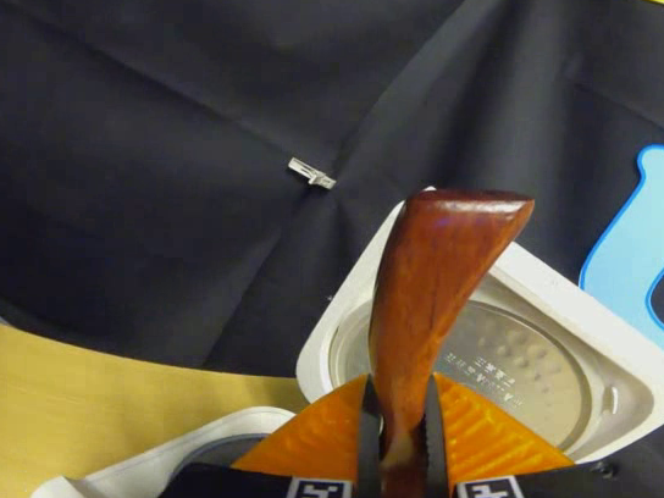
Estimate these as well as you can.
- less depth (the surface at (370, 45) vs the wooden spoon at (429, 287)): The wooden spoon at (429, 287)
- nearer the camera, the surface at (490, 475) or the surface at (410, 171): The surface at (490, 475)
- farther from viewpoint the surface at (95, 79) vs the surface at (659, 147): The surface at (95, 79)
